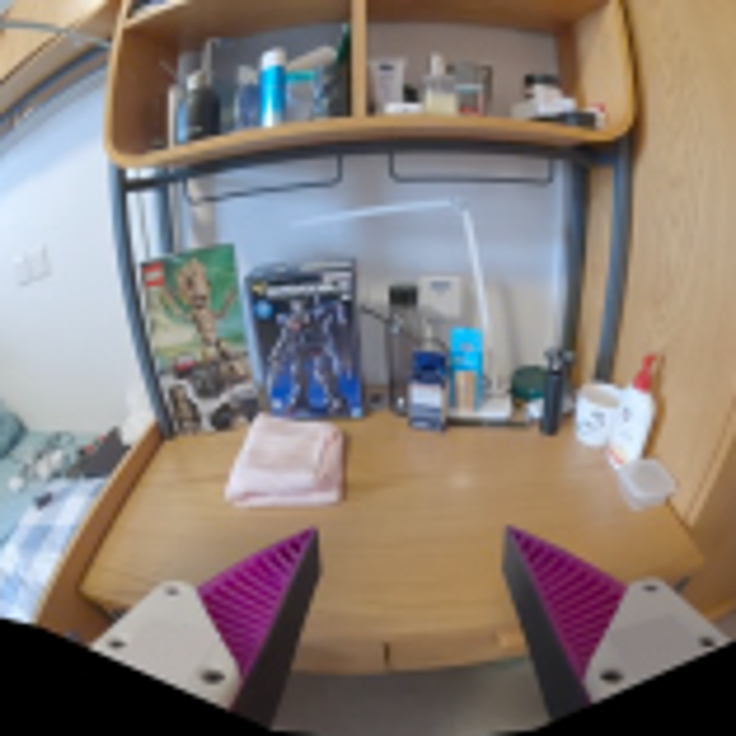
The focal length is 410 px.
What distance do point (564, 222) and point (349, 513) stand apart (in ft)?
2.411

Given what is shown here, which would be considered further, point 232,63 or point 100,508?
point 232,63

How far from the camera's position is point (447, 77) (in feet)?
1.578

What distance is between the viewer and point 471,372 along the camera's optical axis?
2.458 ft

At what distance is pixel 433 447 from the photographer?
0.725 m

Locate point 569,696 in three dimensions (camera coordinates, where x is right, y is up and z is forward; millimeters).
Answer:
(41, -71, 57)

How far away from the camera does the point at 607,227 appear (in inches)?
26.32

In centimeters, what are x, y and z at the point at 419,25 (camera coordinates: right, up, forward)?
(8.3, 69.4, 60.2)

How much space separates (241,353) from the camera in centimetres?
78.5

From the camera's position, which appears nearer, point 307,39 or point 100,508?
point 100,508

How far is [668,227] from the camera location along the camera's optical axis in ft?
1.562

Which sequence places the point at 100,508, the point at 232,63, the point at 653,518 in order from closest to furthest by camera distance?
1. the point at 653,518
2. the point at 100,508
3. the point at 232,63

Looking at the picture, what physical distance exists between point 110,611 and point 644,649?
26.30 inches

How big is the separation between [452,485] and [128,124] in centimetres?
84.0

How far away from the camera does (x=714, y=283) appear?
0.387 metres

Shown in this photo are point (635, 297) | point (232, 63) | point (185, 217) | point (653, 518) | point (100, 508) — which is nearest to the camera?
point (653, 518)

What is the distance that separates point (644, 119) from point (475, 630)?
78.8 centimetres

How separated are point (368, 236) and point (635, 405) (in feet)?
2.014

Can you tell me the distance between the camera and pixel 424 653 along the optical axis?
0.433 metres

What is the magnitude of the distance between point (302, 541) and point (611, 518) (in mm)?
559

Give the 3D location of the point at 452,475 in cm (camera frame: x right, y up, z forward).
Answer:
(13.7, -17.7, 65.0)

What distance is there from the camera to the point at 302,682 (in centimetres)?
91.3
